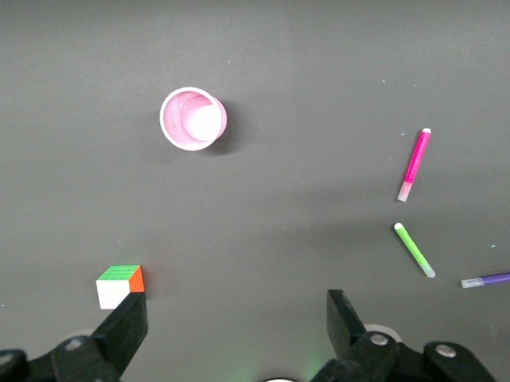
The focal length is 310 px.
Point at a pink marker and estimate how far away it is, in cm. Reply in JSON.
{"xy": [424, 138], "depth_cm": 53.2}
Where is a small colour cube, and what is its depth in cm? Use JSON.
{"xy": [121, 280], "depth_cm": 55.9}
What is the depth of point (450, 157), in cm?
54.7
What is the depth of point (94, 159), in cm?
56.3
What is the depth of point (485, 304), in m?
0.61
